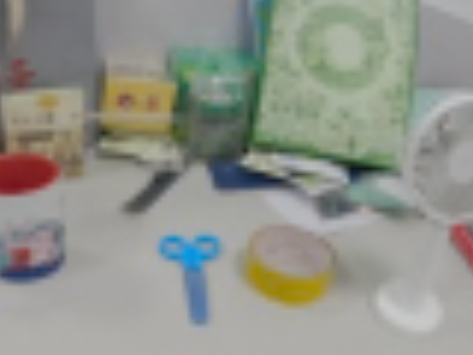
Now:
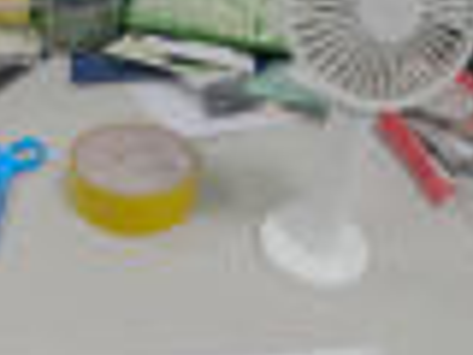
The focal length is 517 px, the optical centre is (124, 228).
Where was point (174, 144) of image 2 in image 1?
[315, 243]
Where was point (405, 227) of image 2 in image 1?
[461, 293]
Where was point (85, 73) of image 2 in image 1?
[225, 181]
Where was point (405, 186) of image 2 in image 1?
[459, 264]
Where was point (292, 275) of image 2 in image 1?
[398, 326]
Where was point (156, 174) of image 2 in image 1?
[302, 262]
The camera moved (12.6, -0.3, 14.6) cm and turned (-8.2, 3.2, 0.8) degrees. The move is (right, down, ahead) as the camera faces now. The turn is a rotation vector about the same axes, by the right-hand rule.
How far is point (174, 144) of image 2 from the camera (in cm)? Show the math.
In image 1: (315, 243)
Lens distortion: too large to triangulate
Depth ≈ 35.6 cm
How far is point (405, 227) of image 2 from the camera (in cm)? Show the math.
In image 1: (461, 293)
Lens distortion: too large to triangulate
Depth ≈ 33.2 cm
